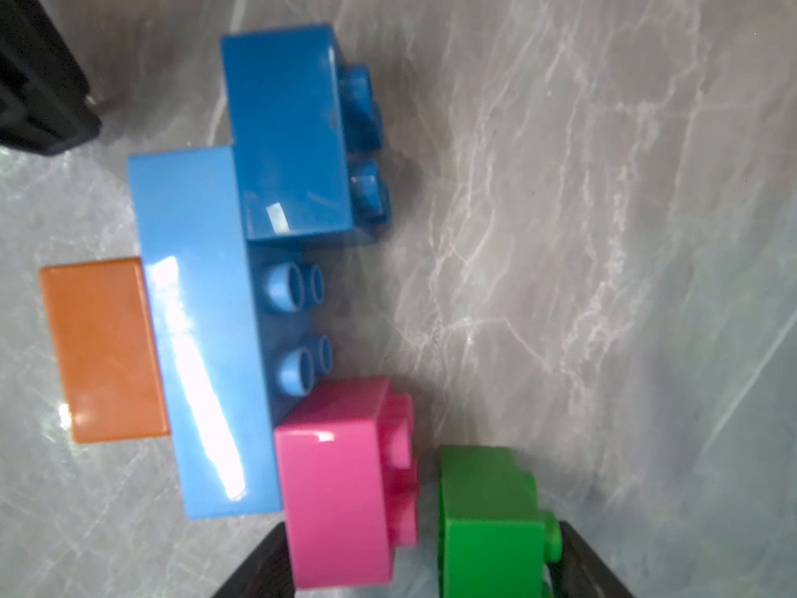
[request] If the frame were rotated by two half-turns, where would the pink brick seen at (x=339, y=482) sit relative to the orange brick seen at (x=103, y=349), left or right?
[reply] Right.
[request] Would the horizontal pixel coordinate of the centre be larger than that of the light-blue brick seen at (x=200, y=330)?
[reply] Yes.
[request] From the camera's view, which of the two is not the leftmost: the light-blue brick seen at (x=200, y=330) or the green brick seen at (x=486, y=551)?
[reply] The green brick.
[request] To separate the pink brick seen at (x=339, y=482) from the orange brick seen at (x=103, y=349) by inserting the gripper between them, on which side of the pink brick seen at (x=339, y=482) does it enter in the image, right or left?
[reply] Left.
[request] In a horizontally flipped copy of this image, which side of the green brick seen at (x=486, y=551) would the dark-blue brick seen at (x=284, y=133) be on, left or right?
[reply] Right.
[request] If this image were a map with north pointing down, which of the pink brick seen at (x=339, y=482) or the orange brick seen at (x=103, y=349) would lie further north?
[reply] The pink brick.
